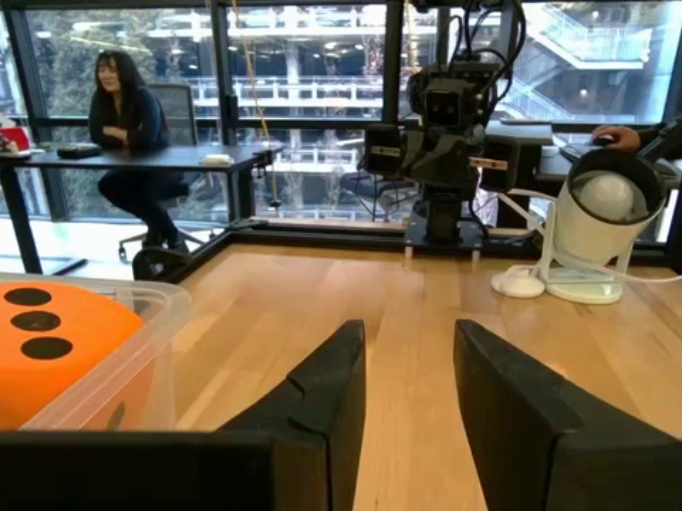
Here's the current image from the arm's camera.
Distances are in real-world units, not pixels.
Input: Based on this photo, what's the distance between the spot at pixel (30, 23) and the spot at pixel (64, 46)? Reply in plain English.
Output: It's about 0.26 m.
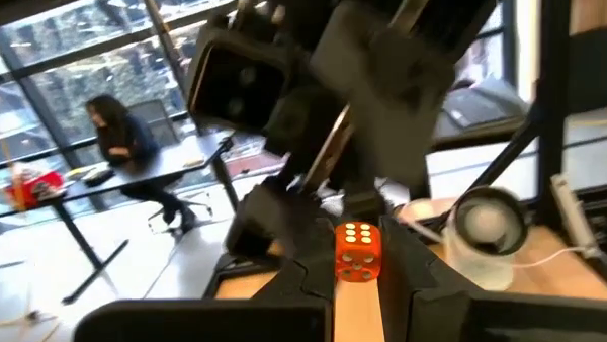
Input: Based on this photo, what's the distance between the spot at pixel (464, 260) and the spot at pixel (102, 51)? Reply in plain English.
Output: It's about 3.61 m.
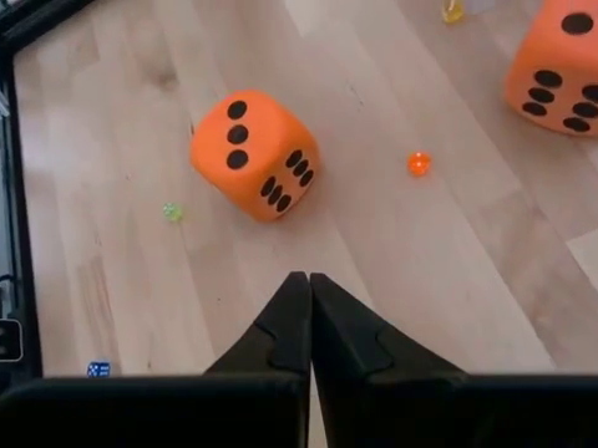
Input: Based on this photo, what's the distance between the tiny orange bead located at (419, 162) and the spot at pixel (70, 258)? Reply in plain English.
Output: It's about 0.36 m.
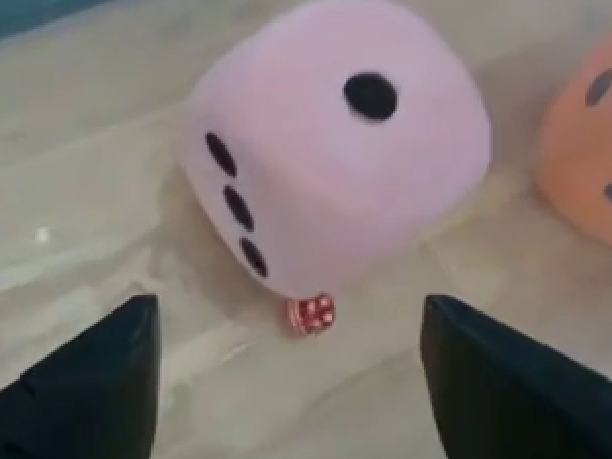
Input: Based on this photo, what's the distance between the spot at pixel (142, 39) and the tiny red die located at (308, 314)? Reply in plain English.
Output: It's about 0.14 m.
